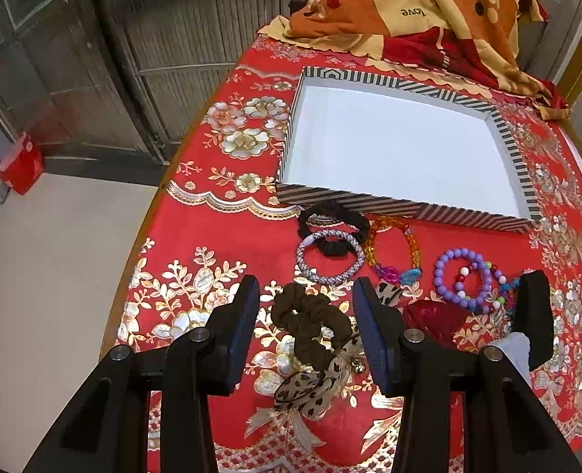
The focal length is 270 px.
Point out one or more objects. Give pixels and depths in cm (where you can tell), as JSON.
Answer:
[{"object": "amber bead bracelet", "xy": [393, 249]}, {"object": "leopard-print bow", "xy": [308, 385], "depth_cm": 18.4}, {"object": "brown scrunchie", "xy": [308, 324], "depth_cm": 22.1}, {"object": "black scrunchie", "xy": [336, 213], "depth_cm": 27.5}]

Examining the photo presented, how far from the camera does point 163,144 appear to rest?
127.7 centimetres

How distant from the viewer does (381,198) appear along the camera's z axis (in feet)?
0.831

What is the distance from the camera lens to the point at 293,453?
188mm

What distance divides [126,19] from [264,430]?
1197mm

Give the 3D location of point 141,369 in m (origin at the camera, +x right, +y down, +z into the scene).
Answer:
(-0.048, 0.043, 0.071)

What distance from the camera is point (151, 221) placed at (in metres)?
0.278

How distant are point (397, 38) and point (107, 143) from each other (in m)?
1.517

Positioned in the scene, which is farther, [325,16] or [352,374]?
[325,16]

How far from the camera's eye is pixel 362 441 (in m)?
0.190

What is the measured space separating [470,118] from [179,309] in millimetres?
504

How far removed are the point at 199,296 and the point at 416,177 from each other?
28.0 centimetres

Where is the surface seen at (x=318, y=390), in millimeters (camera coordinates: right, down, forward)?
(20, 120, 188)

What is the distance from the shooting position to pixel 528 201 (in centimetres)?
26.2

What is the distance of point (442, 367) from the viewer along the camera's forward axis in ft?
0.204

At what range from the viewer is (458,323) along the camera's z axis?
0.220 metres

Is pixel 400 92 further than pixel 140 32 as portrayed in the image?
No

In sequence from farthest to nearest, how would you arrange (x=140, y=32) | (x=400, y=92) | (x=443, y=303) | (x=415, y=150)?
1. (x=140, y=32)
2. (x=400, y=92)
3. (x=415, y=150)
4. (x=443, y=303)
